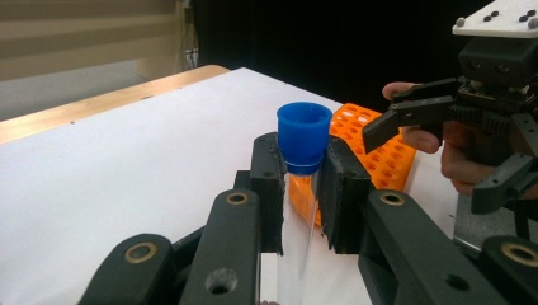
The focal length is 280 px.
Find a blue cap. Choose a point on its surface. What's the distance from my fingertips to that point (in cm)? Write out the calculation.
Where the fingertips would meet: at (293, 157), depth ≈ 11.2 cm
Blue cap: at (305, 117), depth ≈ 9.8 cm
Ahead = object depth − fingertip depth = 9.8 − 11.2 = -1.4 cm
Right of the fingertips ≈ 0.3 cm
Down from the fingertips ≈ -1.4 cm
Straight-line distance = √(ahead² + right² + down²) = √((-1.4)² + 0.3² + (-1.4)²) = 2.0 cm
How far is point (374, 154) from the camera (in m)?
0.340
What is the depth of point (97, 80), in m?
1.991
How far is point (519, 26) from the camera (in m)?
0.183
